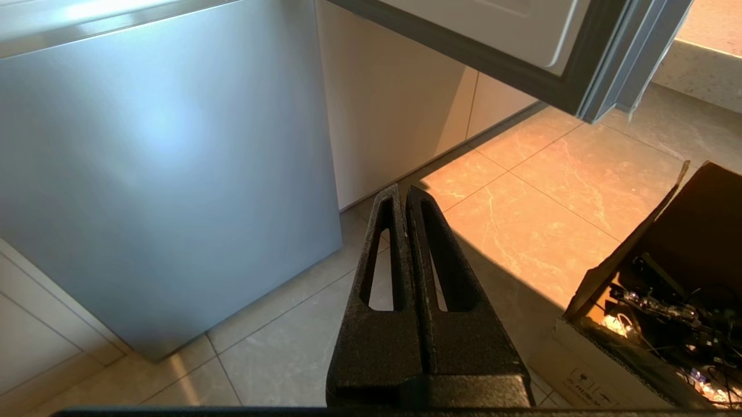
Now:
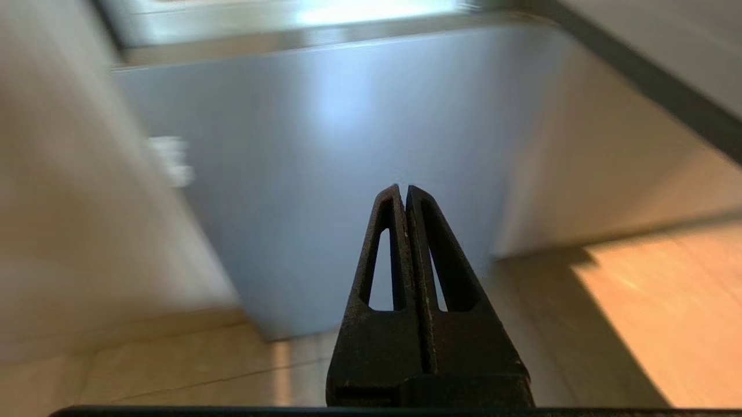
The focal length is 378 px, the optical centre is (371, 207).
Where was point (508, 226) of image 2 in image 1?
[346, 176]
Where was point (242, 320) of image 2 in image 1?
[122, 353]
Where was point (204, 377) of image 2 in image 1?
out of view
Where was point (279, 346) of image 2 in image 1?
[173, 359]
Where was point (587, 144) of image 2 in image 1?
[379, 89]
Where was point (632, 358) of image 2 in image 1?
[468, 245]
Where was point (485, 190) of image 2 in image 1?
[307, 145]
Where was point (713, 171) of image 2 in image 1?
[480, 91]
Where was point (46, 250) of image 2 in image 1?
out of view
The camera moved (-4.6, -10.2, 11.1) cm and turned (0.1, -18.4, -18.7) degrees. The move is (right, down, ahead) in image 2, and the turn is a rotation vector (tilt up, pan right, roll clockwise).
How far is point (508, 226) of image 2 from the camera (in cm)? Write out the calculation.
Same point in image 1: (346, 176)
Lens distortion: small
Without the rotation = (346, 176) rotated by (-0.1, 18.4, 18.7) degrees = (479, 189)
Parallax in y = 189 - 226 = -37 px
Pixels from centre = 189 - 207 = -18 px
Depth = (focal length · move down - pixels from centre · move ahead) / parallax = (378 · (-10.2) - (-18) · 11.1) / (-37) = (-3855.6 - (-199.8)) / (-37) = -3655.8 / (-37) = 98.8 cm
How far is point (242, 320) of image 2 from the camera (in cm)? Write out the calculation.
Same point in image 1: (122, 353)
Lens distortion: small
Without the rotation = (122, 353) rotated by (-0.1, 18.4, 18.7) degrees = (241, 275)
Parallax in y = 275 - 320 = -45 px
Pixels from centre = 275 - 207 = 68 px
Depth = (focal length · move down - pixels from centre · move ahead) / parallax = (378 · (-10.2) - 68 · 11.1) / (-45) = (-3855.6 - 754.8) / (-45) = -4610.4 / (-45) = 102.5 cm
